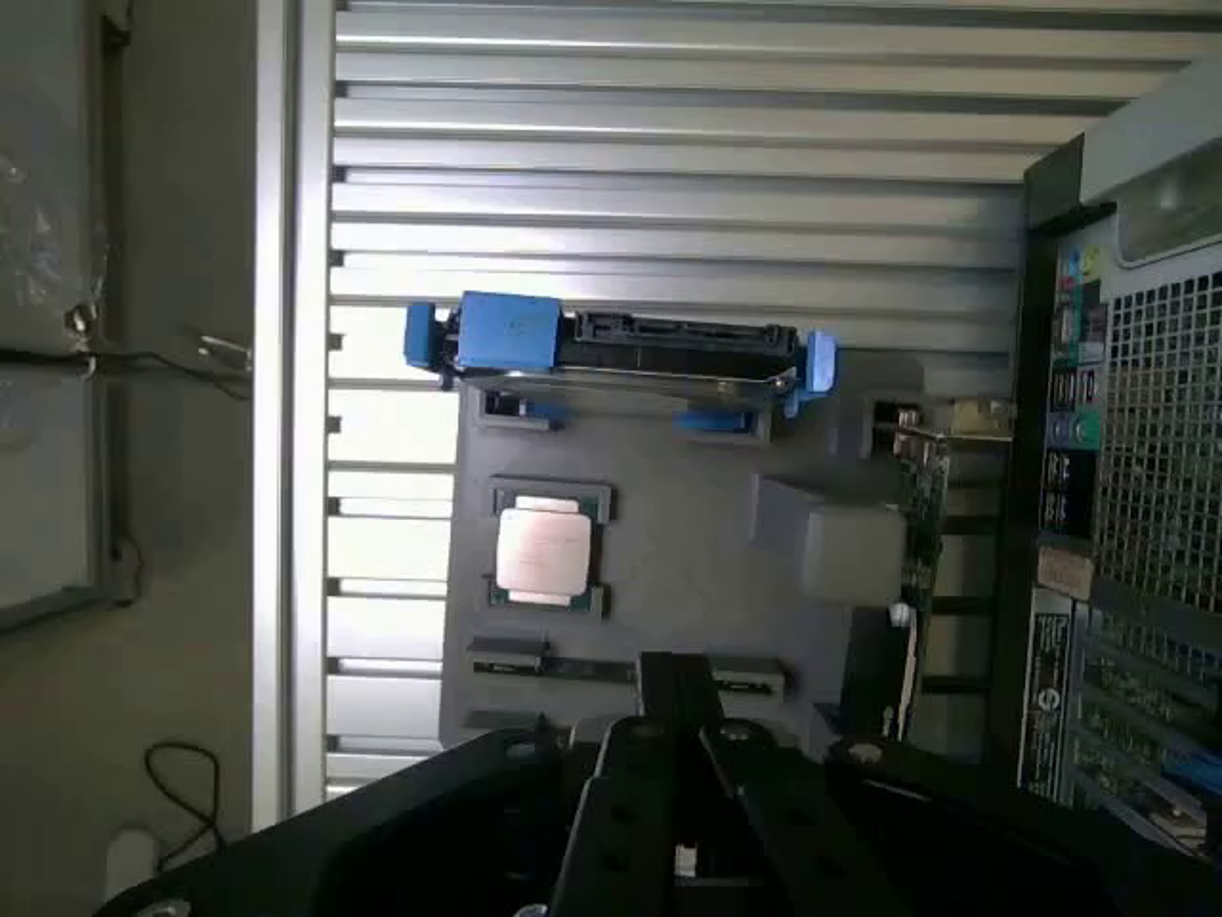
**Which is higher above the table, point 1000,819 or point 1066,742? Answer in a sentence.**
It's point 1000,819.

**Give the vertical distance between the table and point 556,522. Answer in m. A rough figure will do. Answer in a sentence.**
It's 0.02 m up.

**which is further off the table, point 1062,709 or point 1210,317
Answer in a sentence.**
It's point 1210,317.

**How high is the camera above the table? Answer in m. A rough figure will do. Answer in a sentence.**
The camera is at 0.36 m.

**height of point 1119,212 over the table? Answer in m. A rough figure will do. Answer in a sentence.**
Its height is 0.06 m.

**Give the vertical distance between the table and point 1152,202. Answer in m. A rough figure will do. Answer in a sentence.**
Its height is 0.08 m.

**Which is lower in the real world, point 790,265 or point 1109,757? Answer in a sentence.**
Point 790,265 is lower.

